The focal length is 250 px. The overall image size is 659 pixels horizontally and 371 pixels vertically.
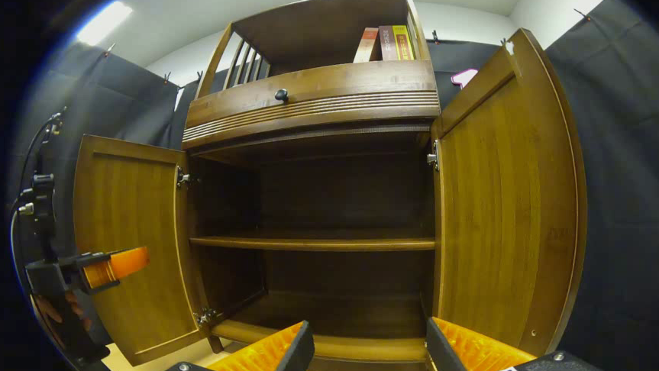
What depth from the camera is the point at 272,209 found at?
33.72 inches

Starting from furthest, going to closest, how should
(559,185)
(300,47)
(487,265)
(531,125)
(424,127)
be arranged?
(300,47), (424,127), (487,265), (531,125), (559,185)

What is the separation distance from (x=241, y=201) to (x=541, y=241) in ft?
2.528

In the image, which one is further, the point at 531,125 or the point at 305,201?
the point at 305,201

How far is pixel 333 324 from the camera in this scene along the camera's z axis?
22.50 inches

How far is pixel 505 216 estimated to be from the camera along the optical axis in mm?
161

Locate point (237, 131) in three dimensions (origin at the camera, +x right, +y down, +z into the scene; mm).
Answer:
(-191, -128, 468)

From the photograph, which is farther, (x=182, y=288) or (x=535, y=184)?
(x=182, y=288)

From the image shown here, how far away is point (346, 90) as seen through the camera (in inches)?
16.30

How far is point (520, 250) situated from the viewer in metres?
0.133

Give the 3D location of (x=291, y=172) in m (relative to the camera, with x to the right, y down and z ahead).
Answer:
(-0.135, -0.051, 0.851)

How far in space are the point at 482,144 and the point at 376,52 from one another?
1.807 ft

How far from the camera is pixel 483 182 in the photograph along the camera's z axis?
206mm

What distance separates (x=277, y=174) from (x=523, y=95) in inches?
31.88

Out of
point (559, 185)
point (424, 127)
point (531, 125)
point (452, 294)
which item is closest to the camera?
point (559, 185)

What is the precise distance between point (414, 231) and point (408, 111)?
306 millimetres

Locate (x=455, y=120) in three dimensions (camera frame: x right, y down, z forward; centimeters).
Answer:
(15.4, -9.7, 26.7)

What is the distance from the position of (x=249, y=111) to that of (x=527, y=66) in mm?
472

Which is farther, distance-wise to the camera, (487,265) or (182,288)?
(182,288)

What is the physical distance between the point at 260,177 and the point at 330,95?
0.545m

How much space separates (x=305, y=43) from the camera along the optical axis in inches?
30.49

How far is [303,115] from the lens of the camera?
1.414 ft

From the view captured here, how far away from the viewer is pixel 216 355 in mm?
470
